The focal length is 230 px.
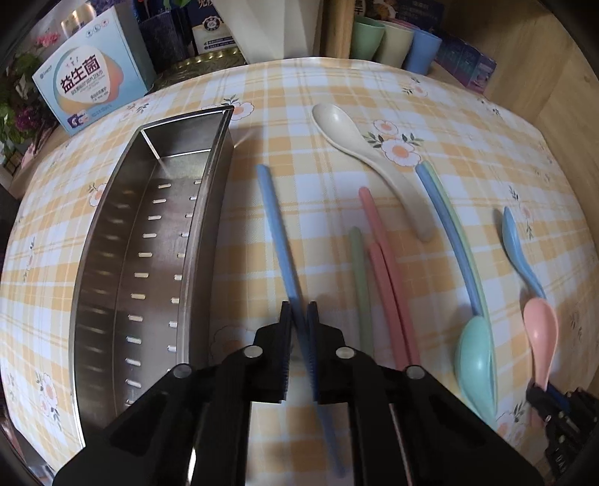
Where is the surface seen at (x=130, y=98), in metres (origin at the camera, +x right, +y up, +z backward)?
(-0.342, 0.305, -0.299)

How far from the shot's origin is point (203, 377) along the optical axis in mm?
67

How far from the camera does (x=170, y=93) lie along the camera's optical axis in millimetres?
248

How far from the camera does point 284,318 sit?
0.338 ft

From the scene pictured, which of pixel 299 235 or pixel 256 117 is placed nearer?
pixel 299 235

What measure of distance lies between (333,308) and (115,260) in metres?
0.160

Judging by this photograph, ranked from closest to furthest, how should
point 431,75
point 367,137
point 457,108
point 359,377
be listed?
point 359,377 → point 367,137 → point 457,108 → point 431,75

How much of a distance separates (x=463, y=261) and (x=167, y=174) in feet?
0.841

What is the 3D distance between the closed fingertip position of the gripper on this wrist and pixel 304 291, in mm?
12

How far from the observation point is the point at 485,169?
0.610 ft

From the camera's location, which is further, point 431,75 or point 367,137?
point 431,75

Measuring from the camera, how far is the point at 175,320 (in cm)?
12.8

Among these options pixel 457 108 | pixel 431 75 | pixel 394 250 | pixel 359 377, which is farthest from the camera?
pixel 431 75

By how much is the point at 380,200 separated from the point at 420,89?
0.822 feet

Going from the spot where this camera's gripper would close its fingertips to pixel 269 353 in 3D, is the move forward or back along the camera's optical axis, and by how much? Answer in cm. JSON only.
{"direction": "back", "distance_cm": 5.1}

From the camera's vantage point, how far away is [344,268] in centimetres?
14.2

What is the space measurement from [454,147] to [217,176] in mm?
243

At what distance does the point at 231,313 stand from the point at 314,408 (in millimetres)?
75

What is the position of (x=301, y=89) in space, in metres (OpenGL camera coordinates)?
(0.005, 0.190, -0.229)

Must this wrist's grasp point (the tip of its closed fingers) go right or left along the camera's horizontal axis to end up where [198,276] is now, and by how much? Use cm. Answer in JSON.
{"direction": "left", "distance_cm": 5.2}

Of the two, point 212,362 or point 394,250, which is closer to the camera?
point 212,362

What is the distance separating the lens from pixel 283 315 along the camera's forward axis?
10.6 cm

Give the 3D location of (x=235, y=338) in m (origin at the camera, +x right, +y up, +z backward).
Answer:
(-0.037, -0.053, -0.125)

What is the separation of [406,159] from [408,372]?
0.181m

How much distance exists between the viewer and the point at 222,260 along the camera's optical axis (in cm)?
14.4

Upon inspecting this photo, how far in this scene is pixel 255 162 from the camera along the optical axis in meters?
0.178

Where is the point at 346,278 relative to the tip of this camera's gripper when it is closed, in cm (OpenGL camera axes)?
(3.0, 1.6, -0.9)
